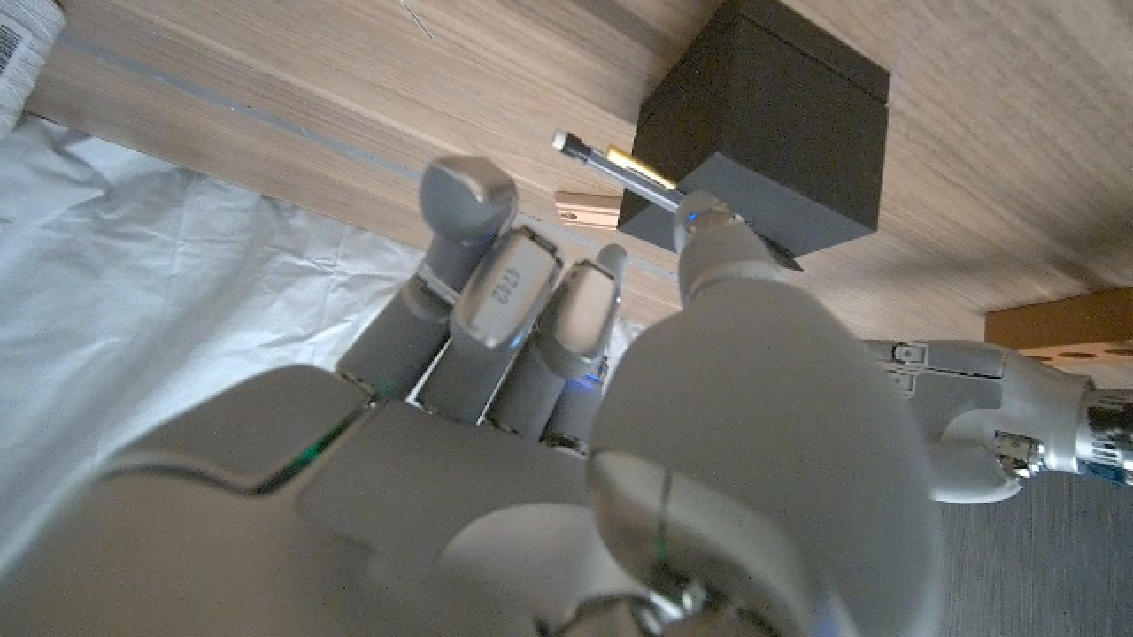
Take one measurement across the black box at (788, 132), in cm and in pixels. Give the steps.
Actual span: about 10.7 cm
Edge pixels: (679, 62), (878, 190)
Span in the image = sqrt((878 - 679)^2 + (190 - 62)^2) = 237 px
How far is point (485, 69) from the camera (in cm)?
24.3
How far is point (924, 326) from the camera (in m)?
0.458
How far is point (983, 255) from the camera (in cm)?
30.0
